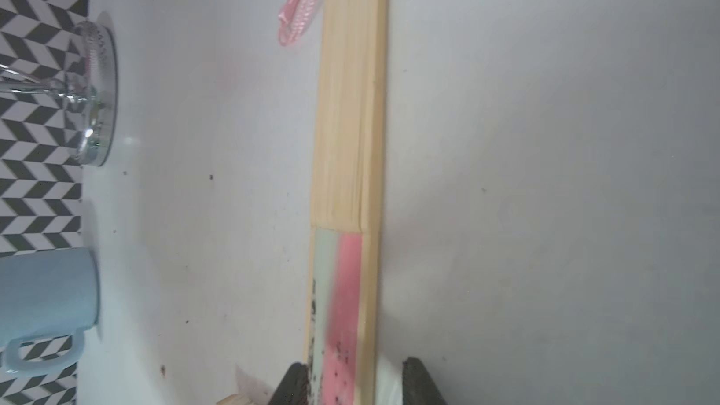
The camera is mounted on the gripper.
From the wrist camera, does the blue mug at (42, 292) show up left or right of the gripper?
Left
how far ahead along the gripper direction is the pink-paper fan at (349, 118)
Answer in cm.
4.4 centimeters
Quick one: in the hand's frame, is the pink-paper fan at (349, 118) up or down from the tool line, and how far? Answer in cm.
Up by 6.7 centimeters
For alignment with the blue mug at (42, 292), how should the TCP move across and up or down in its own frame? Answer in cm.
Left by 31.9 centimeters / down by 14.2 centimeters
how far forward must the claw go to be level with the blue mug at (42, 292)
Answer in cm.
19.1 centimeters
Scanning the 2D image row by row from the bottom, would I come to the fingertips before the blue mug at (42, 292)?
Yes
